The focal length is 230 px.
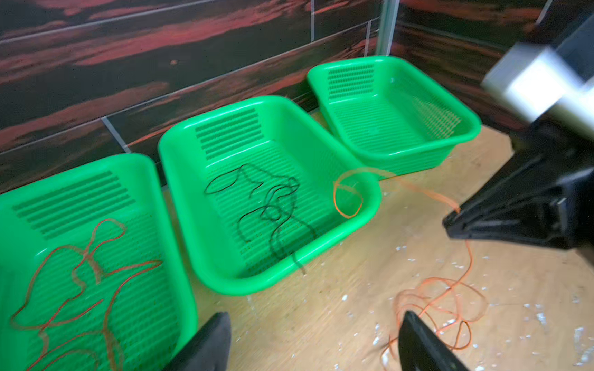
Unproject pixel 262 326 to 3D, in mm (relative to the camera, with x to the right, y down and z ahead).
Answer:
(-45, 179, 312)

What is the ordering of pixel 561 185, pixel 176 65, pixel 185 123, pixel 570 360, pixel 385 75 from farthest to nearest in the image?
pixel 385 75 > pixel 185 123 > pixel 176 65 > pixel 570 360 > pixel 561 185

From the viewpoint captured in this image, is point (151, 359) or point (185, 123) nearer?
point (151, 359)

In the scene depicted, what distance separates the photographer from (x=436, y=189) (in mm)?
440

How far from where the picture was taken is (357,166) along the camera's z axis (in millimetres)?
362

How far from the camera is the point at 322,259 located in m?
0.367

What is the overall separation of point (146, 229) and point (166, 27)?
315mm

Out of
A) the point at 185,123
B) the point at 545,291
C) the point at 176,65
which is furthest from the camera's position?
the point at 185,123

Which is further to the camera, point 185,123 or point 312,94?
point 312,94

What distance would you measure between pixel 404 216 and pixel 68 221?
58.3cm

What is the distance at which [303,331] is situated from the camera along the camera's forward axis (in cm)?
30.3

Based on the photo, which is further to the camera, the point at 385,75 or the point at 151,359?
the point at 385,75

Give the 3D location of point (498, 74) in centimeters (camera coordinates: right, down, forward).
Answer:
(12.0, -6.1, 13.2)

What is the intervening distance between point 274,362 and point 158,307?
179 mm

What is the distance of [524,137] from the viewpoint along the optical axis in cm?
18.0

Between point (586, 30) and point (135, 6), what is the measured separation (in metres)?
0.479

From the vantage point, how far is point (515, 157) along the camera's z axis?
0.567ft

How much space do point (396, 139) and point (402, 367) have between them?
1.723 ft

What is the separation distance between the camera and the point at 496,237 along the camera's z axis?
0.176 m

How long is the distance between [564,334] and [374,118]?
19.67 inches

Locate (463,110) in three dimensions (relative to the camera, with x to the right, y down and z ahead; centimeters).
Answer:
(32.8, -13.8, 43.9)

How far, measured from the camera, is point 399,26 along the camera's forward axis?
2.226ft

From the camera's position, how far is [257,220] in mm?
420
